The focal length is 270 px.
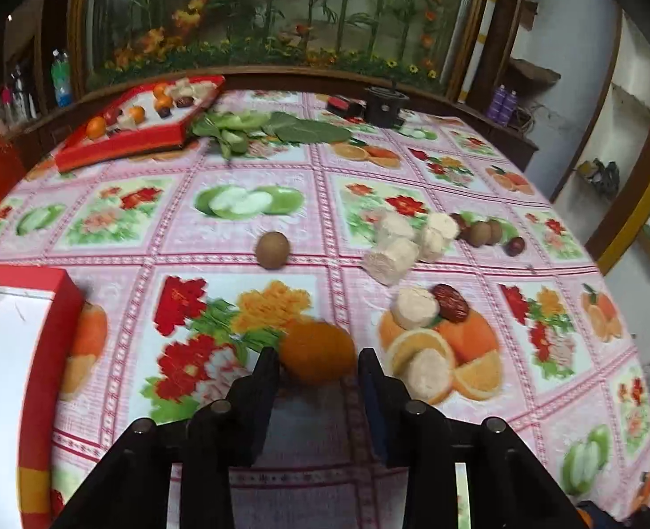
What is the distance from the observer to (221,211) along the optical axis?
0.194m

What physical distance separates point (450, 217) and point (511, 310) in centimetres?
9.0

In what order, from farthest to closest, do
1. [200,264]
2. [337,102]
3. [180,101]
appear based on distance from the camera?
[337,102] > [180,101] > [200,264]

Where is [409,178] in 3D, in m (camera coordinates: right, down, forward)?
(0.093, -0.096, 0.283)

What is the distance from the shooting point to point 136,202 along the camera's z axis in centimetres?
19.2

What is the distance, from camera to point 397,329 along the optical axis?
149 mm

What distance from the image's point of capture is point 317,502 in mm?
82

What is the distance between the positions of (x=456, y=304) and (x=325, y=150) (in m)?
0.222

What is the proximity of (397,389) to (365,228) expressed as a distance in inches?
5.47

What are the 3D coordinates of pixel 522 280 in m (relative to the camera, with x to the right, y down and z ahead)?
(0.180, 0.011, 0.202)

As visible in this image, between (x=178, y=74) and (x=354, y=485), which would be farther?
(x=178, y=74)

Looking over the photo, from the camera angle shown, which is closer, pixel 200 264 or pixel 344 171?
pixel 200 264

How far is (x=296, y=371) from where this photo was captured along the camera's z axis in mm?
102

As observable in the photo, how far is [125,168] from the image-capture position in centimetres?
22.9

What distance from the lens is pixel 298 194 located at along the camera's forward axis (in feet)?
0.727

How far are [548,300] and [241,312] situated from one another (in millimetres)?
257

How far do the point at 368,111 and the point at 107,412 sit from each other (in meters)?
0.478

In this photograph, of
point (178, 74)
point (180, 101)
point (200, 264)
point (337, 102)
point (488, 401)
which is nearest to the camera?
point (488, 401)

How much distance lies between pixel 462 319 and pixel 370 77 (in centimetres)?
120.9

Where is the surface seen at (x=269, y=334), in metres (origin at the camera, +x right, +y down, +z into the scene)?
(-0.029, 0.036, 0.135)

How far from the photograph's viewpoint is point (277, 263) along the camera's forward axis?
0.159m

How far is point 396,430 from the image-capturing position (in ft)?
0.220

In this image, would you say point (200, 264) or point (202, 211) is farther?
point (202, 211)
